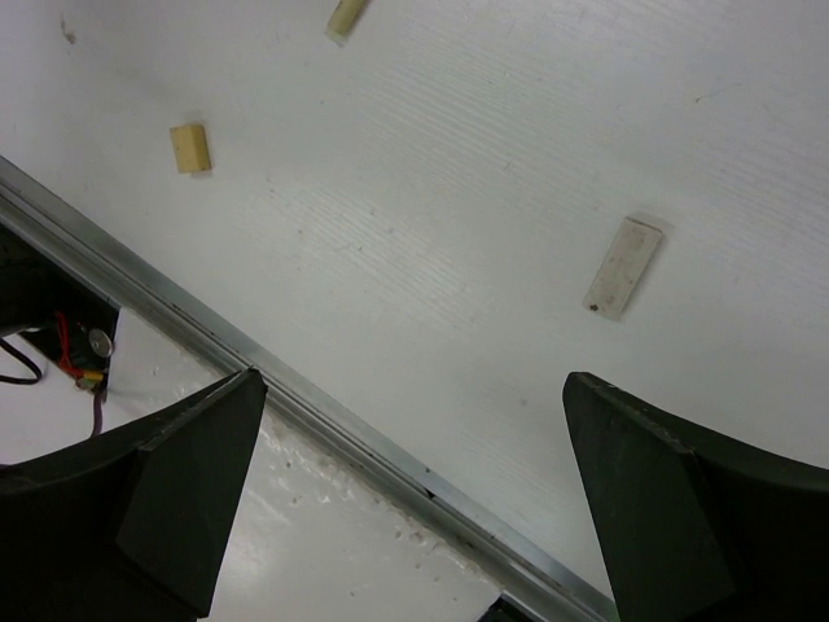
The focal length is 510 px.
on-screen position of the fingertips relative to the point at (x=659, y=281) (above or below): Below.
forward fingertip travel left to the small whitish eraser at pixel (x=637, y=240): 0.12 m.
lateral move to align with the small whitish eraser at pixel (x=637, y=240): Right: 0.12 m.
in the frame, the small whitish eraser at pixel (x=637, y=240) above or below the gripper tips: Above.
